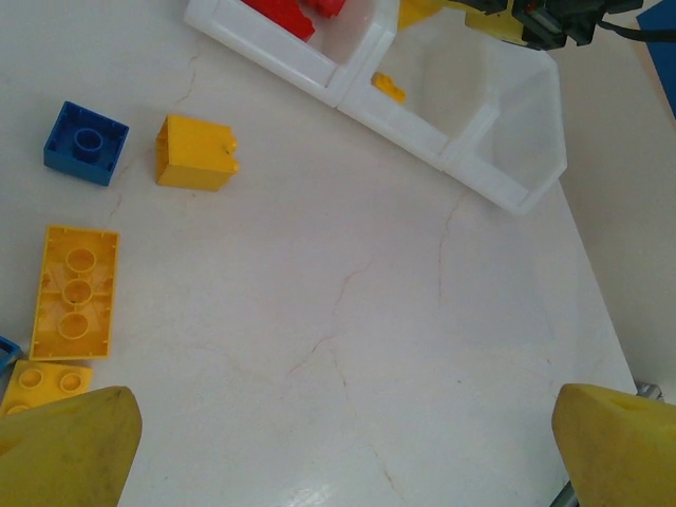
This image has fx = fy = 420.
The camera is separated from the spot at (276, 87) by 32.7 centimeters.
The camera is separated from the spot at (457, 475) by 33.4 centimeters.
The camera is separated from the spot at (319, 490) by 26.4 centimeters.
The camera is separated from the spot at (588, 100) by 58.1 centimeters.
The camera is separated from the spot at (349, 204) by 33.9 centimeters.
The camera is separated from the spot at (252, 356) by 26.2 centimeters.
